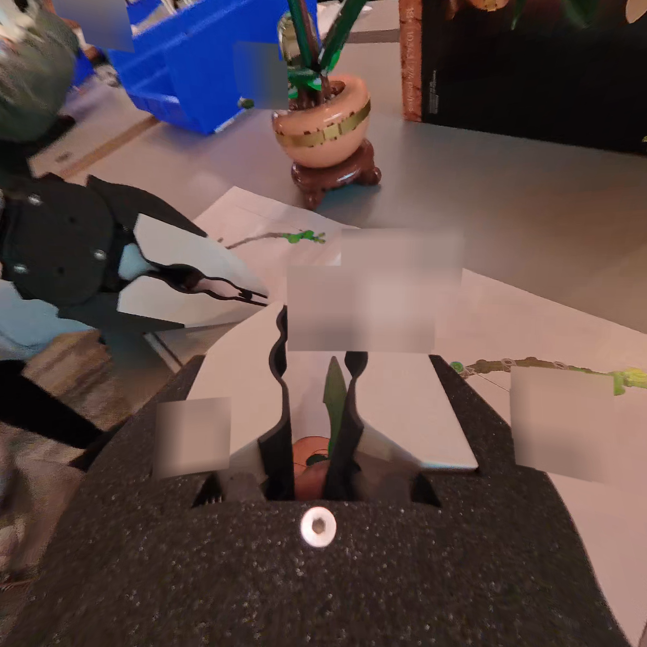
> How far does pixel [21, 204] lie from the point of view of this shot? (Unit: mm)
around 163 mm
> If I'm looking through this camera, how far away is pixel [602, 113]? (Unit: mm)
around 203 mm
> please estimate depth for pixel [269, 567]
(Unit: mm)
around 44 mm
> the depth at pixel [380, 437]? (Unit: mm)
around 68 mm
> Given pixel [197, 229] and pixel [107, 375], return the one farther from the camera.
pixel [107, 375]
